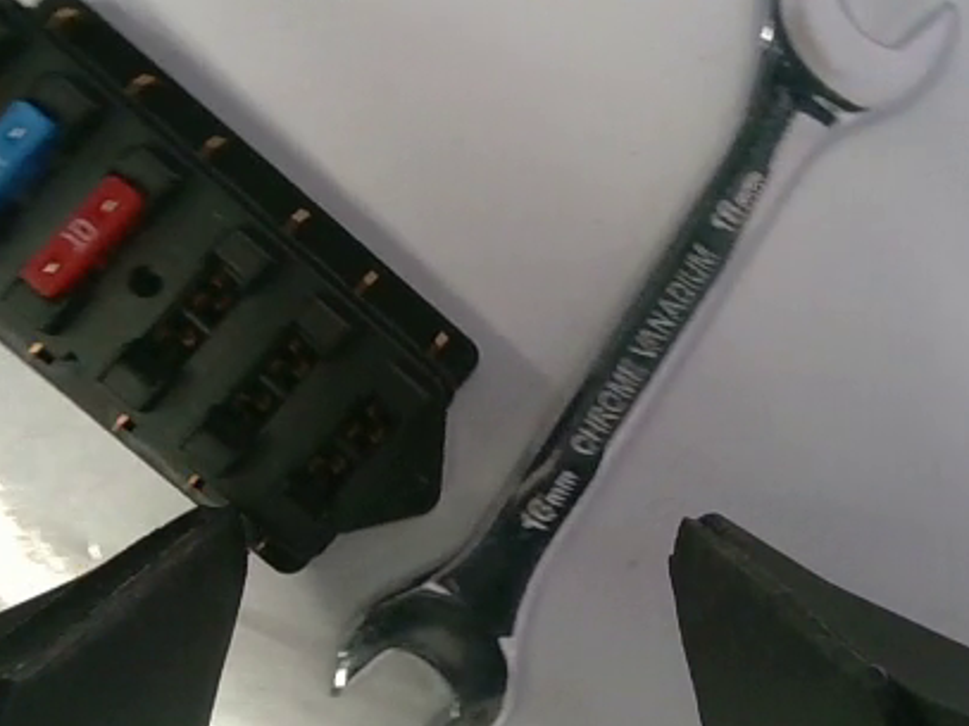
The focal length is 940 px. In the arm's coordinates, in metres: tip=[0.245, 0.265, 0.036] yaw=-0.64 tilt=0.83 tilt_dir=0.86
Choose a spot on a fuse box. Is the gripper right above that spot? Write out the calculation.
Fuse box: pixel (32, 163)
Where the gripper would land: (436, 512)
Offset right in the image ≈ -0.057 m
Offset up in the image ≈ 0.055 m
Image right, in the arm's axes = (cos(yaw), sin(yaw)) = (cos(-0.64), sin(-0.64)) = (0.802, -0.597)
Image up, in the arm's axes = (-sin(yaw), cos(yaw)) = (0.597, 0.802)
Move = offset right * image right + offset up * image up = -0.057 * (0.802, -0.597) + 0.055 * (0.597, 0.802) = (-0.013, 0.078) m
New position = tip + move = (0.245, 0.265) + (-0.013, 0.078) = (0.232, 0.343) m
Distance to move = sqrt((-0.013)^2 + 0.078^2) = 0.079 m
Lined up (within 0.02 m)? 0.079 >= 0.02, so no
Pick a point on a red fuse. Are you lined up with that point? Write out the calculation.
Red fuse: pixel (101, 222)
Where the gripper would land: (436, 512)
Offset right in the image ≈ -0.048 m
Offset up in the image ≈ 0.046 m
Image right, in the arm's axes = (cos(yaw), sin(yaw)) = (cos(-0.64), sin(-0.64)) = (0.802, -0.597)
Image up, in the arm's axes = (-sin(yaw), cos(yaw)) = (0.597, 0.802)
Move = offset right * image right + offset up * image up = -0.048 * (0.802, -0.597) + 0.046 * (0.597, 0.802) = (-0.011, 0.066) m
New position = tip + move = (0.245, 0.265) + (-0.011, 0.066) = (0.234, 0.331) m
Distance to move = sqrt((-0.011)^2 + 0.066^2) = 0.067 m
Lined up (within 0.02 m)? 0.067 >= 0.02, so no
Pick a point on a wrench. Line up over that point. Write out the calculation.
Wrench: pixel (820, 72)
Where the gripper would land: (436, 512)
Offset right in the image ≈ 0.069 m
Offset up in the image ≈ 0.079 m
Image right, in the arm's axes = (cos(yaw), sin(yaw)) = (cos(-0.64), sin(-0.64)) = (0.802, -0.597)
Image up, in the arm's axes = (-sin(yaw), cos(yaw)) = (0.597, 0.802)
Move = offset right * image right + offset up * image up = 0.069 * (0.802, -0.597) + 0.079 * (0.597, 0.802) = (0.103, 0.022) m
New position = tip + move = (0.245, 0.265) + (0.103, 0.022) = (0.348, 0.287) m
Distance to move = sqrt(0.103^2 + 0.022^2) = 0.105 m
Already lined up (within 0.02 m)? 0.105 >= 0.02, so no
